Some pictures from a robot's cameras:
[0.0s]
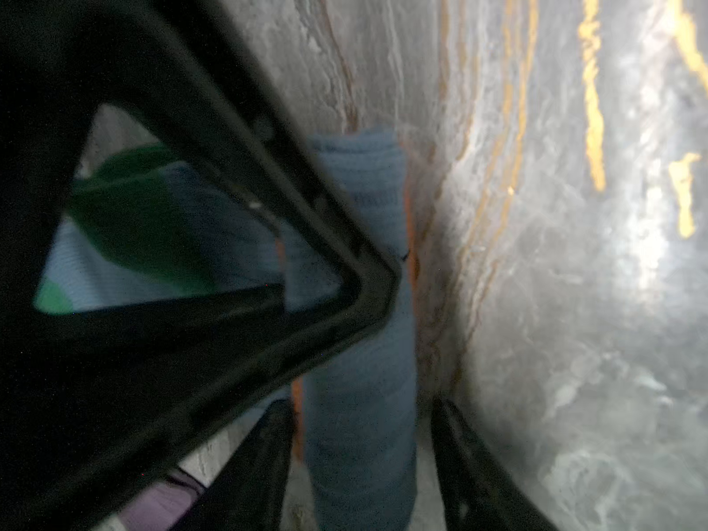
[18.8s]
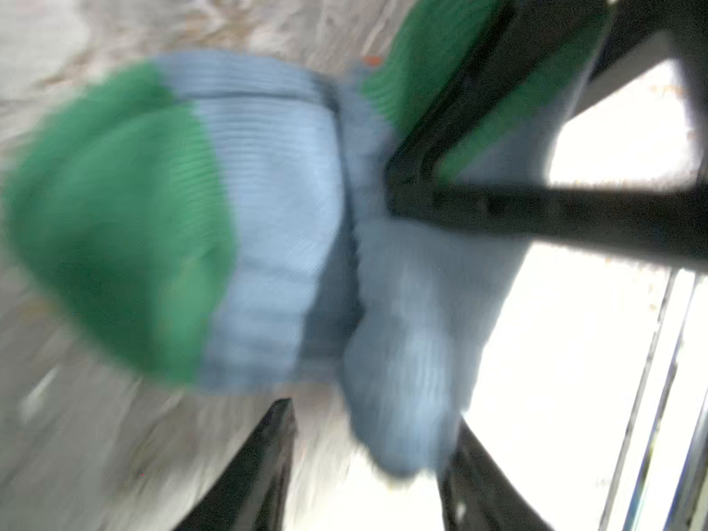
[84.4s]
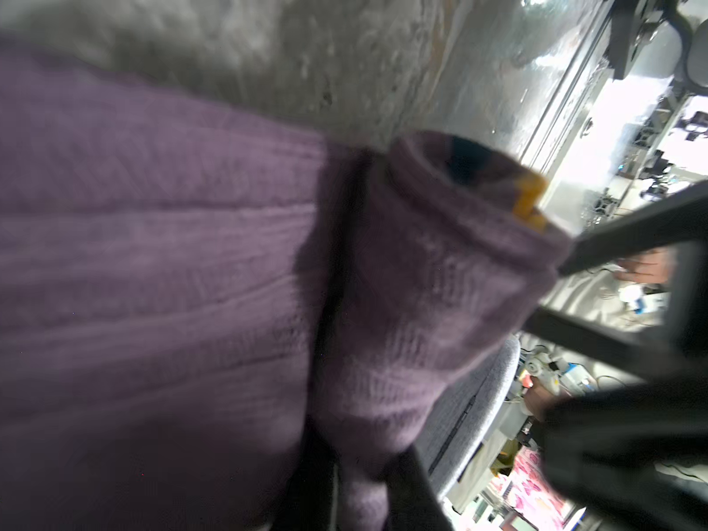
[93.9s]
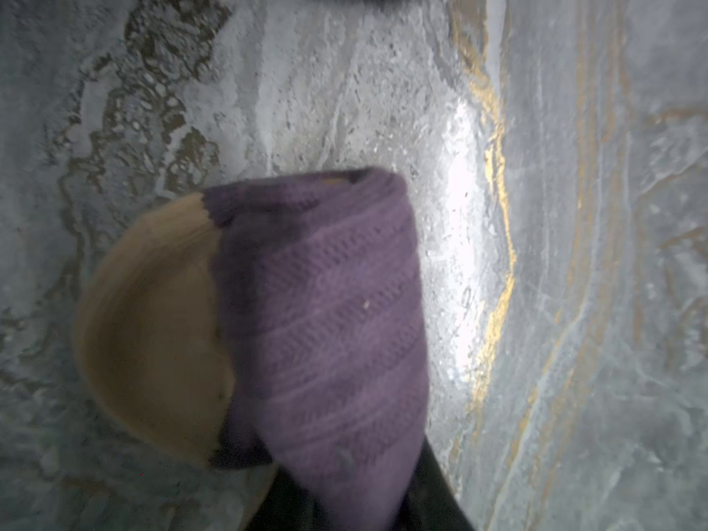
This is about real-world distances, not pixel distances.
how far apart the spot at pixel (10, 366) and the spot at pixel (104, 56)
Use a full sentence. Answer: A straight line from the spot at pixel (10, 366) to the spot at pixel (104, 56) would be 0.086 meters long.
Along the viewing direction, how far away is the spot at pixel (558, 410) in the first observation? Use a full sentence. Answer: Measured from the camera, the spot at pixel (558, 410) in the first observation is 0.080 meters away.
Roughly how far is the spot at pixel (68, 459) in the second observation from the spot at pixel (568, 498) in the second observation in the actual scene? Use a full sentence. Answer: The Euclidean distance from the spot at pixel (68, 459) in the second observation to the spot at pixel (568, 498) in the second observation measures 0.213 meters.
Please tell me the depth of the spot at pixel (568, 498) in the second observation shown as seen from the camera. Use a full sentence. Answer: The estimated depth of the spot at pixel (568, 498) in the second observation shown from the camera is 0.151 meters.
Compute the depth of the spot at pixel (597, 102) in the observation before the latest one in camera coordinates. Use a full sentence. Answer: The range from the camera to the spot at pixel (597, 102) in the observation before the latest one is 0.183 meters.
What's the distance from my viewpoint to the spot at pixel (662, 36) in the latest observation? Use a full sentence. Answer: The range from the camera to the spot at pixel (662, 36) in the latest observation is 0.092 meters.
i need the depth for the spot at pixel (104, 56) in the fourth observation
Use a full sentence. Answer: Seen from the camera, the spot at pixel (104, 56) in the fourth observation lies at a depth of 0.080 meters.
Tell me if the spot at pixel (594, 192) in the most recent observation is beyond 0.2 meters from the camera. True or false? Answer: false
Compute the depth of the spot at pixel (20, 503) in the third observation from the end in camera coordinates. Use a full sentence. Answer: The spot at pixel (20, 503) in the third observation from the end is at a depth of 0.107 meters.
